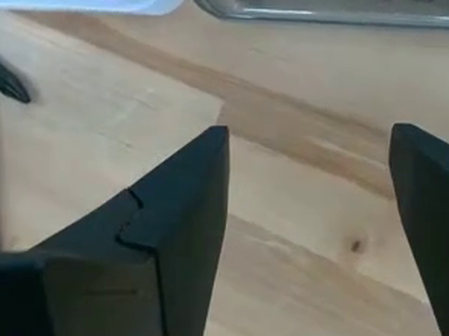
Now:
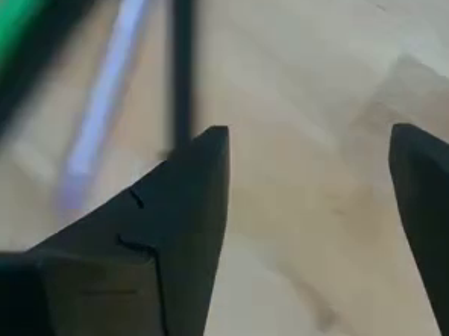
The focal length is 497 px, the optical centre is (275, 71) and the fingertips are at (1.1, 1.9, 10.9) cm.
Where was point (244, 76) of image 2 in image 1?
[35, 215]
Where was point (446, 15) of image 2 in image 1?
[172, 143]
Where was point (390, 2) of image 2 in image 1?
[133, 139]
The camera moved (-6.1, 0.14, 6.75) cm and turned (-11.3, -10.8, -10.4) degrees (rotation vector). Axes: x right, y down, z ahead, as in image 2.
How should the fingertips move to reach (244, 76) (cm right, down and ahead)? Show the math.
Same point in image 1: (35, 215)
Lens distortion: small
Without the rotation = (35, 215) rotated by (11.3, 10.8, 10.4) degrees = (136, 74)
Parallax in x = 136 - 244 = -108 px
Pixels from centre = 136 - 275 = -139 px
Depth = (focal length * move right - pixels from centre * move ahead) / parallax = (497 * (-6.1) - (-139) * 6.75) / (-108) = (-3031.7 - (-938.25)) / (-108) = -2093.45 / (-108) = 19.4 cm
Right of the camera = (x - centre x) * depth / focal length = (244 - 275) * 19.4 / 497 = -1.2 cm
Down from the camera = (y - centre y) * depth / focal length = (76 - 71) * 19.4 / 497 = 0.2 cm
Offset = (right, down, depth) - fingertips = (-1.2, 0.2, 19.4) - (1.1, 1.9, 10.9) = (-2.3, -1.7, 8.5) cm
Between the fingers? no
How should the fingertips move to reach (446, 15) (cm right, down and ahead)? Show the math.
Same point in image 1: (172, 143)
Lens distortion: small
Without the rotation = (172, 143) rotated by (11.3, 10.8, 10.4) degrees = (265, 33)
Parallax in x = 265 - 446 = -181 px
Pixels from centre = 265 - 275 = -10 px
Depth = (focal length * move right - pixels from centre * move ahead) / parallax = (497 * (-6.1) - (-10) * 6.75) / (-181) = (-3031.7 - (-67.5)) / (-181) = -2964.2 / (-181) = 16.4 cm
Right of the camera = (x - centre x) * depth / focal length = (446 - 275) * 16.4 / 497 = 5.6 cm
Down from the camera = (y - centre y) * depth / focal length = (15 - 71) * 16.4 / 497 = -1.8 cm
Offset = (right, down, depth) - fingertips = (5.6, -1.8, 16.4) - (1.1, 1.9, 10.9) = (4.5, -3.7, 5.5) cm
Between the fingers? no
